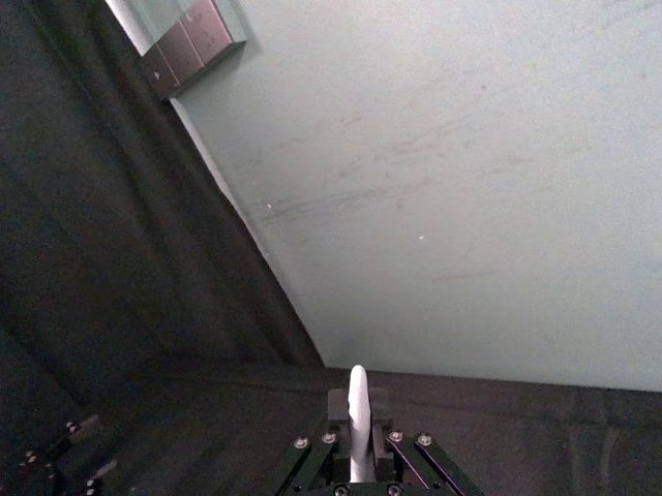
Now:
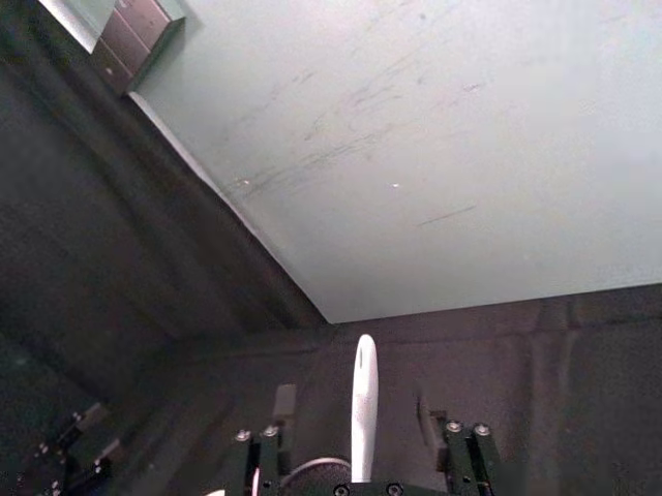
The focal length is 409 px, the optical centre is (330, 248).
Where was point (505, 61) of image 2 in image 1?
[553, 143]
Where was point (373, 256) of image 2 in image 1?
[382, 301]
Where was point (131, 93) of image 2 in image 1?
[172, 99]
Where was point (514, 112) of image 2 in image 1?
[553, 191]
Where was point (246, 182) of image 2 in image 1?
[269, 206]
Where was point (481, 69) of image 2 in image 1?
[529, 146]
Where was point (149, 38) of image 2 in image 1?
[206, 54]
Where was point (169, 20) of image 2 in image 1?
[231, 41]
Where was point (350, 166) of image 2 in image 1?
[378, 211]
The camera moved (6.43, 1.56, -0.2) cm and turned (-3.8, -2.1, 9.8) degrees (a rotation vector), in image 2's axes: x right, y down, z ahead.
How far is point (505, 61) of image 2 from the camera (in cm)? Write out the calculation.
In image 1: (553, 143)
Lens distortion: small
Corrected for the turn = (553, 143) rotated by (3.8, 2.1, -9.8) degrees = (554, 71)
Disparity in x = 554 - 505 = 49 px
Pixels from centre = 554 - 330 = 224 px
Depth = (focal length * move right - pixels from centre * move ahead) / disparity = (409 * 6.43 - 224 * (-0.2)) / 49 = (2629.87 - (-44.8)) / 49 = 2674.67 / 49 = 54.6 cm
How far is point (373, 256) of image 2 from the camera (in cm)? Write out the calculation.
In image 1: (382, 301)
Lens distortion: small
Corrected for the turn = (382, 301) rotated by (3.8, 2.1, -9.8) degrees = (403, 263)
Disparity in x = 403 - 373 = 30 px
Pixels from centre = 403 - 330 = 73 px
Depth = (focal length * move right - pixels from centre * move ahead) / disparity = (409 * 6.43 - 73 * (-0.2)) / 30 = (2629.87 - (-14.6)) / 30 = 2644.47 / 30 = 88.1 cm
